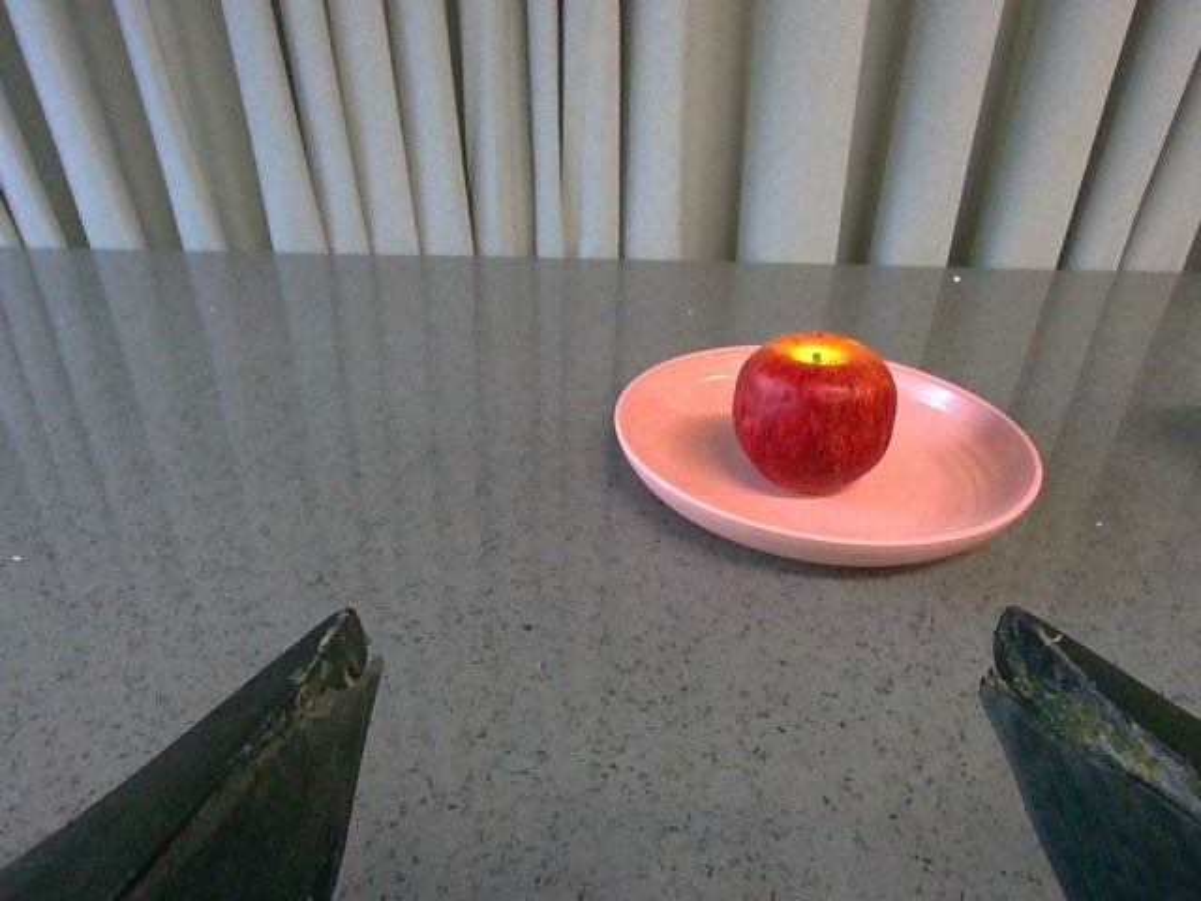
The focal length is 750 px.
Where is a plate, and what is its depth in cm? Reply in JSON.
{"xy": [957, 473], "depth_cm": 35.8}
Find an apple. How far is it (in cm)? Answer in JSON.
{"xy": [815, 393], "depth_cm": 30.8}
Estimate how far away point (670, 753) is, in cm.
22.5
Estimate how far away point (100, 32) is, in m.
0.65
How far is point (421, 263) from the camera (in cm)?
70.3
